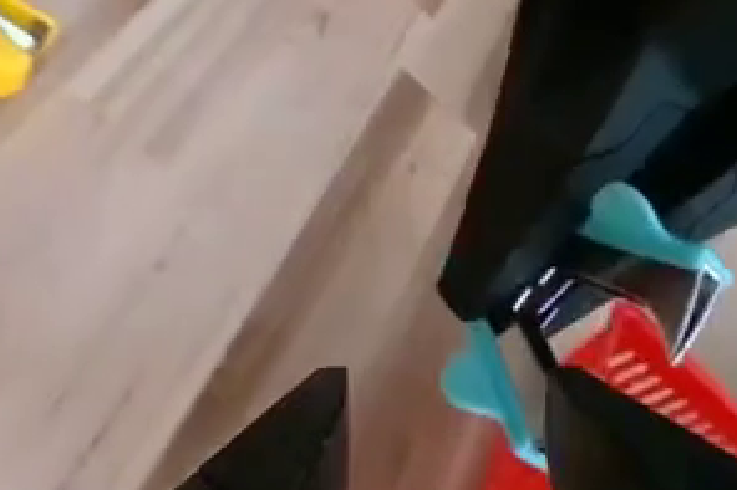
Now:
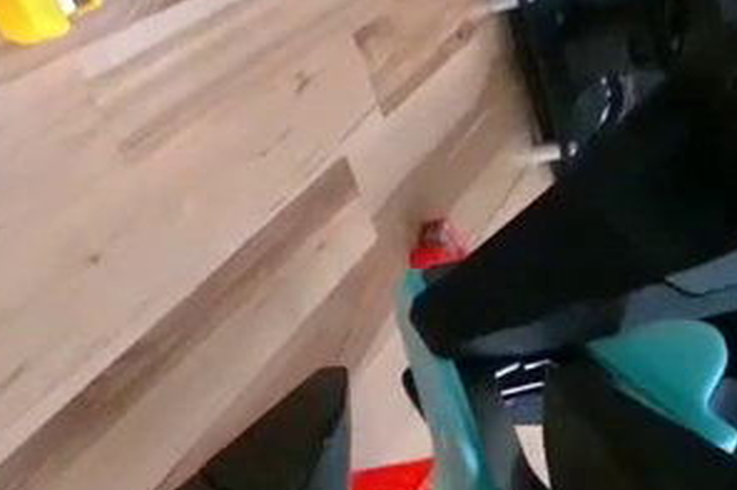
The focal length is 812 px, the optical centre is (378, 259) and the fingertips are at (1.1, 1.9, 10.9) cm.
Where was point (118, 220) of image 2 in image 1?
[173, 219]
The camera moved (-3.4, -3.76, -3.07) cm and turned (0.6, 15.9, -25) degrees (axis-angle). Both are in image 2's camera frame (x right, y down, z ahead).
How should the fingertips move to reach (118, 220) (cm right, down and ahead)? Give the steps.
Match in image 1: (173, 219)
Lens distortion: small
Without the rotation = (173, 219) rotated by (-0.6, -15.9, 25) degrees = (-43, 79)
Parallax in x = -43 − 118 = -161 px
Pixels from centre = -43 − 378 = -421 px
Depth = (focal length × move right − pixels from centre × move ahead) ÷ parallax = (812 × (-3.4) − (-421) × (-3.07)) ÷ (-161) = (-2760.8 − 1292.47) ÷ (-161) = -4053.27 ÷ (-161) = 25.2 cm
Right of the camera = (x − centre x) × depth ÷ focal length = (118 − 378) × 25.2 ÷ 812 = -8.1 cm
Down from the camera = (y − centre y) × depth ÷ focal length = (220 − 259) × 25.2 ÷ 812 = -1.2 cm
From the fingertips = (right, down, depth) − fingertips = (-8.1, -1.2, 25.2) − (1.1, 1.9, 10.9) = (-9.2, -3.1, 14.3) cm
Between the fingers? no
